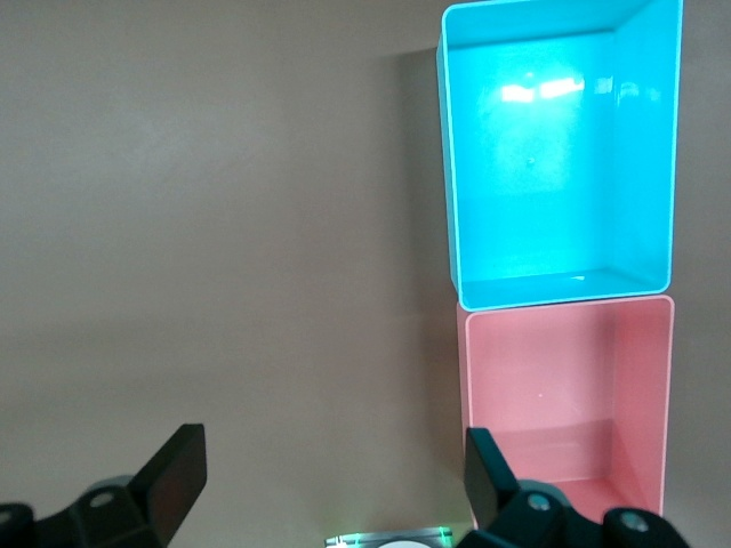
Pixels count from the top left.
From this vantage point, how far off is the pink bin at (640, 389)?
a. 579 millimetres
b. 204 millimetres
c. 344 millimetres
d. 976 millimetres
a. 579 millimetres
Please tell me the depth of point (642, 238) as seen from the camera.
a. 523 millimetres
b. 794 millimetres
a. 523 millimetres
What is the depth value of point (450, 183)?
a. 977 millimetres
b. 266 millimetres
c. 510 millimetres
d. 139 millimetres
c. 510 millimetres
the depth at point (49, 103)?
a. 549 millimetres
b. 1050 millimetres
a. 549 millimetres
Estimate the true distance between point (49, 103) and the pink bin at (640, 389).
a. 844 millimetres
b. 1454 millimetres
a. 844 millimetres
